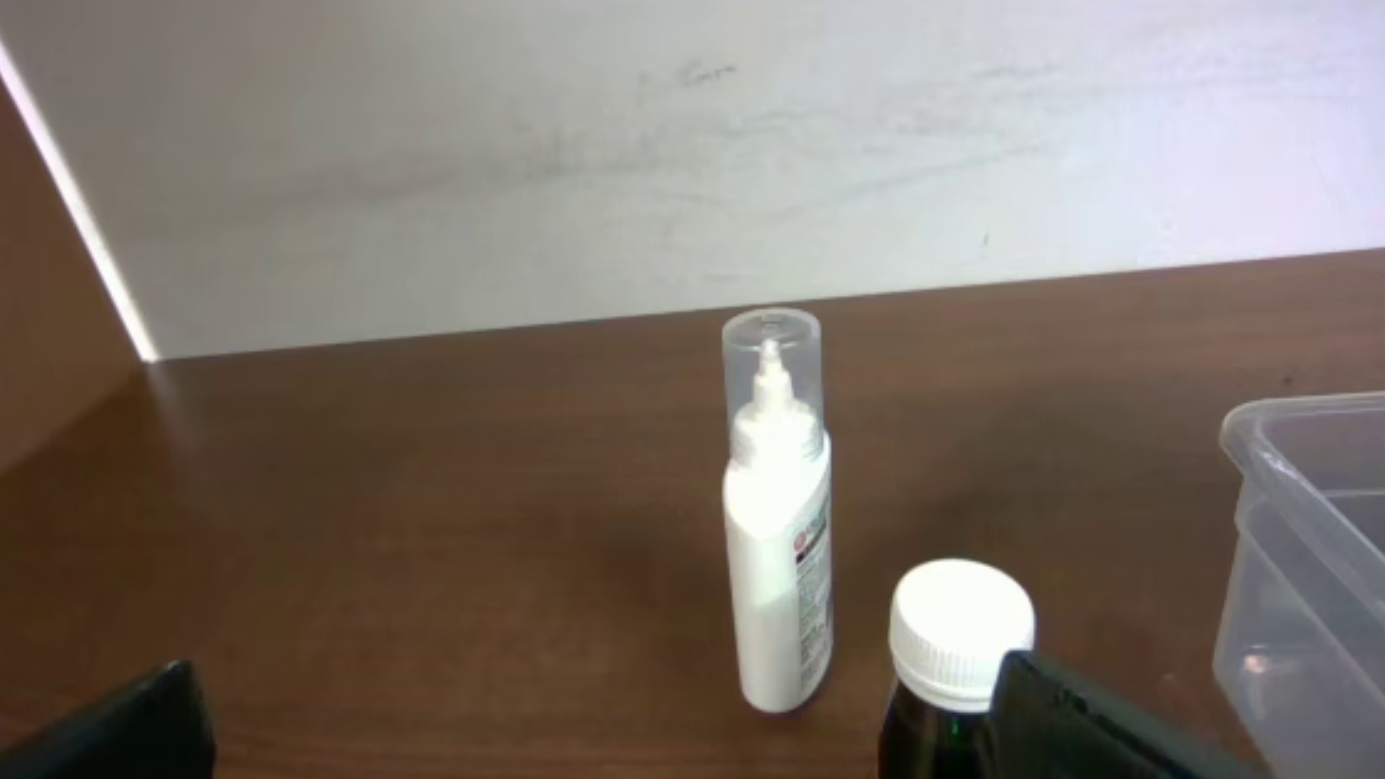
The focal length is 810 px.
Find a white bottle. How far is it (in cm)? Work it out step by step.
Pixel: (777, 473)
Edge pixels: (726, 511), (829, 509)
Size in the image = sqrt((829 - 726)^2 + (511 - 509)^2) = 103 px
Actual size: about 3.4 cm
Depth = focal length * actual size / size in the image = 810 * 3.4 / 103 = 26.7 cm
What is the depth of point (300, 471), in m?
0.52
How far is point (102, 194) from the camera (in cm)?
67.5
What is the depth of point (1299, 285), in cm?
51.6
